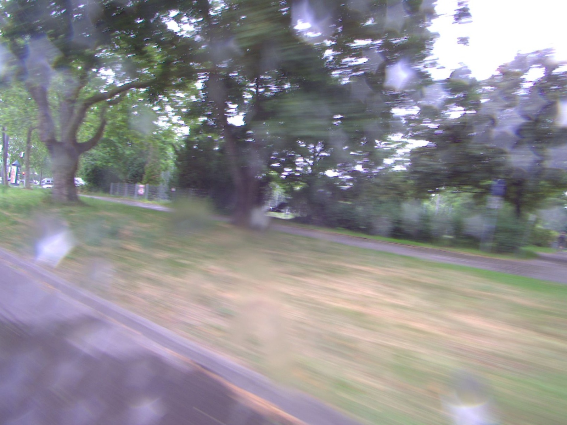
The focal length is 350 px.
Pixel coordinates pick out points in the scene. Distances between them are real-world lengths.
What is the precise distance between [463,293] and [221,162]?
2010 cm

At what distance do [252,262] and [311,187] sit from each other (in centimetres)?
1499

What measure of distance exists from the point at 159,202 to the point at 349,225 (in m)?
16.4

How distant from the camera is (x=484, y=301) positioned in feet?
16.3

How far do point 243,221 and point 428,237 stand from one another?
8549 mm

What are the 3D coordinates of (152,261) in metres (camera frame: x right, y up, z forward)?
(-2.59, -0.93, 7.05)

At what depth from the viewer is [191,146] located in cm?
2490

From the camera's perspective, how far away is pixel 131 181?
112ft

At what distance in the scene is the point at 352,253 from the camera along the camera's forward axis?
8.12m

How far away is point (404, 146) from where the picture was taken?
6054 mm

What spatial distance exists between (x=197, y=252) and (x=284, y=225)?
10893 mm

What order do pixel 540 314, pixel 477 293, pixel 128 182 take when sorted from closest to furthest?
1. pixel 540 314
2. pixel 477 293
3. pixel 128 182

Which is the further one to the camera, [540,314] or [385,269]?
[385,269]

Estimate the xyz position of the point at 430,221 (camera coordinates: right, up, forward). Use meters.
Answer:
(6.34, -0.35, 14.71)

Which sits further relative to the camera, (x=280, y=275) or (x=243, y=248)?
(x=243, y=248)

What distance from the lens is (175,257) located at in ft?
24.1

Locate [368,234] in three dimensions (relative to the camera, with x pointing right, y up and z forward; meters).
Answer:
(4.14, -1.03, 16.75)

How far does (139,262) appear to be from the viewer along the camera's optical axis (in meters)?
6.91

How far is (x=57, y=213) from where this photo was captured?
13256 mm

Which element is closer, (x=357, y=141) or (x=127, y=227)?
(x=357, y=141)

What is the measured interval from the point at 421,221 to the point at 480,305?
413 inches

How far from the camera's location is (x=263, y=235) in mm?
9910

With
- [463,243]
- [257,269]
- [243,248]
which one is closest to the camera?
[257,269]
